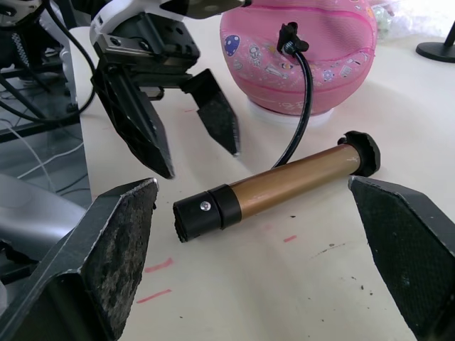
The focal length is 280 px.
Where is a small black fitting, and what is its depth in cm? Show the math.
Pixel: (364, 143)
Edges: (351, 131), (371, 174)
Apparent span = sqrt((371 - 351)^2 + (174 - 131)^2) = 47 px
True span ≈ 4.4 cm
Depth = focal length * true span / apparent span = 280 * 4.4 / 47 = 26.2 cm
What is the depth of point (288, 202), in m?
0.253
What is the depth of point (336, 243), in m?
0.218
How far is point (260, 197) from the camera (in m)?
0.221
